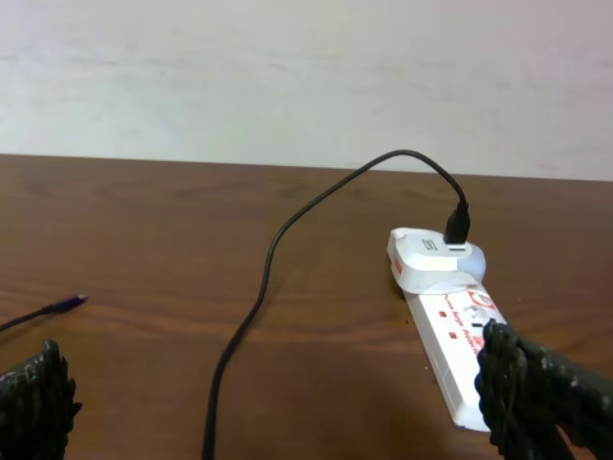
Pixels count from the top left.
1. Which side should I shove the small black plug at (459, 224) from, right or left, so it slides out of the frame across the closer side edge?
left
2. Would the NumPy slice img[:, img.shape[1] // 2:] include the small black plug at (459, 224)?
yes
